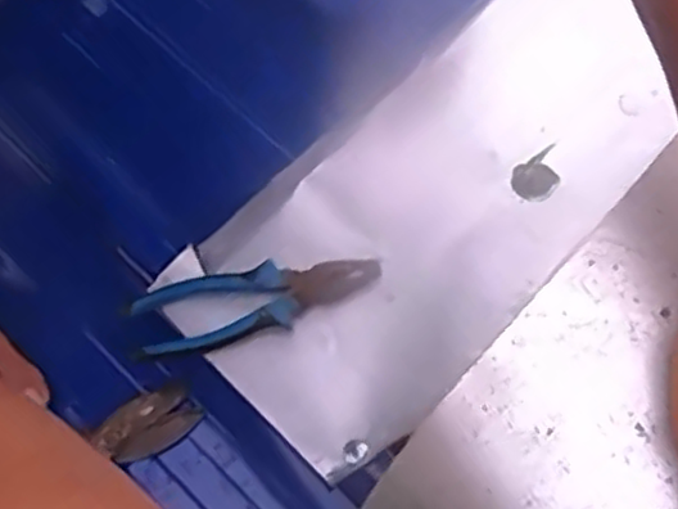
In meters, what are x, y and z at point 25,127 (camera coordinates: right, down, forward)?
(-0.271, -0.109, 0.734)

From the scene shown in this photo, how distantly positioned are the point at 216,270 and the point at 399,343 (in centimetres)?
15.1

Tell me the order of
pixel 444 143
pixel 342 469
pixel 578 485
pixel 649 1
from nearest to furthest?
1. pixel 649 1
2. pixel 578 485
3. pixel 342 469
4. pixel 444 143

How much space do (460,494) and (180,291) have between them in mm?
346

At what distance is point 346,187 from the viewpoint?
686mm

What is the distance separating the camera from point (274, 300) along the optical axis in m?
0.64

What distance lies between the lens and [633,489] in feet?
1.06

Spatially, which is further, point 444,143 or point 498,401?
point 444,143

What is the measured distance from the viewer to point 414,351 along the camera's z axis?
2.090 feet

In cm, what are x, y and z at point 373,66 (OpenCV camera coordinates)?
(2.9, -16.1, 72.6)

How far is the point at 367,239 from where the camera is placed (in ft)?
2.16

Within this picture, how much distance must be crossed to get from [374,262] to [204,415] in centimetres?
17.9

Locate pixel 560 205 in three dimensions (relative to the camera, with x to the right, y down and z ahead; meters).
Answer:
(0.171, -0.038, 0.653)

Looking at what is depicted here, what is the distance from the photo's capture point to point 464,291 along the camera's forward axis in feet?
2.10

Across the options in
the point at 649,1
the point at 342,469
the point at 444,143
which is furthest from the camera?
the point at 444,143

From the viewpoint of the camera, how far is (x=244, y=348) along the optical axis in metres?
0.64

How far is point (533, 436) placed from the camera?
331mm

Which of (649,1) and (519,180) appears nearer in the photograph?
(649,1)

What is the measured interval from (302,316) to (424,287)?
0.10 m

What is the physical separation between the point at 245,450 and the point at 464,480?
1.124ft

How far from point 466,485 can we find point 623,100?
0.43 metres

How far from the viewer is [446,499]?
347 millimetres
